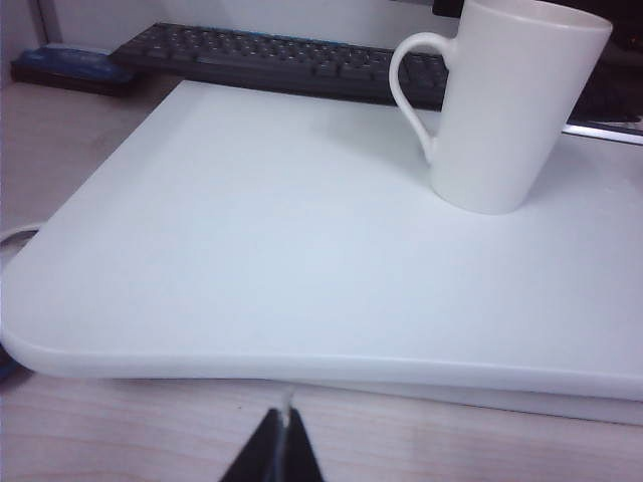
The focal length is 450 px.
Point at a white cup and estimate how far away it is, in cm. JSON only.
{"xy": [512, 105], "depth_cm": 26.8}
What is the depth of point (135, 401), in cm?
23.3
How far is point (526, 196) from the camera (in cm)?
34.3
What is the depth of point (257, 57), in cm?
44.7
